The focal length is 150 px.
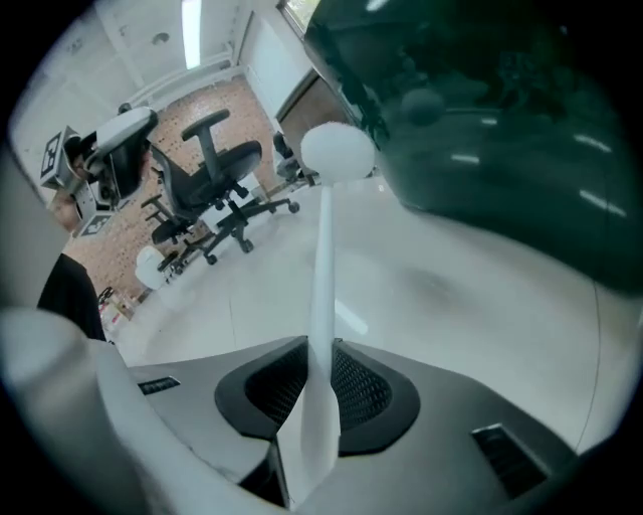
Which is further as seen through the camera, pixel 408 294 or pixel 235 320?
pixel 235 320

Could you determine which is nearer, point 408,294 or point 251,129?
point 408,294

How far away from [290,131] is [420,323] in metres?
2.102

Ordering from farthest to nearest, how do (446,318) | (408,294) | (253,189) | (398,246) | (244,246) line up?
(253,189)
(244,246)
(398,246)
(408,294)
(446,318)

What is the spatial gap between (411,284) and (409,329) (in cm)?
9.7

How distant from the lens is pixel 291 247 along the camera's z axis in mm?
652

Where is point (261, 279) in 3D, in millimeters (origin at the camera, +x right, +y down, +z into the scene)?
(-215, 93, 547)

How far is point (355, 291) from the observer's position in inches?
13.09

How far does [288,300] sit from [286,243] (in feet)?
1.180

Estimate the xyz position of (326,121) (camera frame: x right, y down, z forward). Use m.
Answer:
(0.063, -1.199, 1.110)

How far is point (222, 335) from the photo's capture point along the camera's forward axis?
1.254 ft

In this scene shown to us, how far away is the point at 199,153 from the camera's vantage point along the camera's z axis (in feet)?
8.298

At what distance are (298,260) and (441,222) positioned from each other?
0.479 meters

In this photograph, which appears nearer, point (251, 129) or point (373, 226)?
point (373, 226)

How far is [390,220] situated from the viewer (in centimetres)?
49.2

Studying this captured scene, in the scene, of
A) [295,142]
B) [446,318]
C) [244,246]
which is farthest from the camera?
[295,142]

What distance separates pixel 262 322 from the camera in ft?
1.207

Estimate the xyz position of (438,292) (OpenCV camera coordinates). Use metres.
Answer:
(0.220, 0.070, 0.234)

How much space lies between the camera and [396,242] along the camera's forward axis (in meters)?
0.391

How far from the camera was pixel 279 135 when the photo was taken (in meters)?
1.939

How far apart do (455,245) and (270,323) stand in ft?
1.600

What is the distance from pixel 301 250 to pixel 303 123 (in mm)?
1529

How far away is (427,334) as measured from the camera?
7.56 inches
